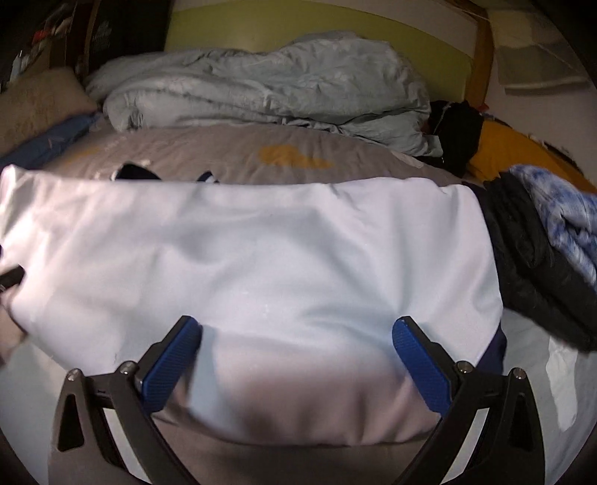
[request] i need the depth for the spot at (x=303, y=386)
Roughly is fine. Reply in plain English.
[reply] From the lens, the spot at (x=303, y=386) is about 8 cm away.
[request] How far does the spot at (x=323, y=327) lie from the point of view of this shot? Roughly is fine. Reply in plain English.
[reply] Relative to the camera, the spot at (x=323, y=327) sits at a depth of 10 cm.
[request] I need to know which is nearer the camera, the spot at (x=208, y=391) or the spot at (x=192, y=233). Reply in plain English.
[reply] In the depth comparison of the spot at (x=208, y=391) and the spot at (x=192, y=233), the closer one is the spot at (x=208, y=391).
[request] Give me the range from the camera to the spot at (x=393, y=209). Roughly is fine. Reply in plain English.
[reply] The range from the camera to the spot at (x=393, y=209) is 14 cm.
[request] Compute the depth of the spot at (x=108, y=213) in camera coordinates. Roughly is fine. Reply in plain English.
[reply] The range from the camera to the spot at (x=108, y=213) is 14 cm.
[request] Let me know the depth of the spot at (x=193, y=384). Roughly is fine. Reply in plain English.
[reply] The camera depth at the spot at (x=193, y=384) is 8 cm.
